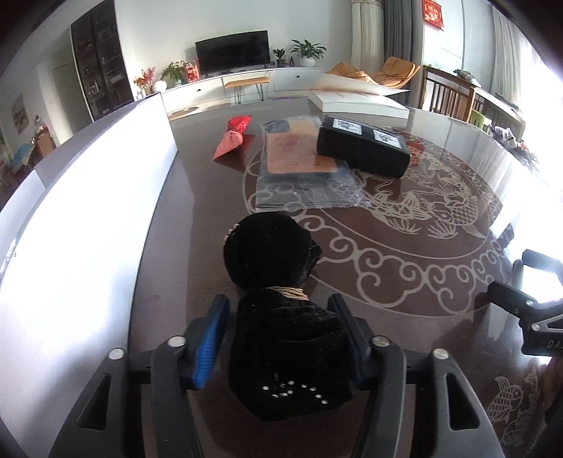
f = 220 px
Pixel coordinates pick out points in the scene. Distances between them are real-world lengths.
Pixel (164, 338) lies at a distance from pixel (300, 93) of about two hundred ninety centimetres.
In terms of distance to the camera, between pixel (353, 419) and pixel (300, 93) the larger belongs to pixel (300, 93).
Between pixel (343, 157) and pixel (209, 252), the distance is seventeen centimetres.
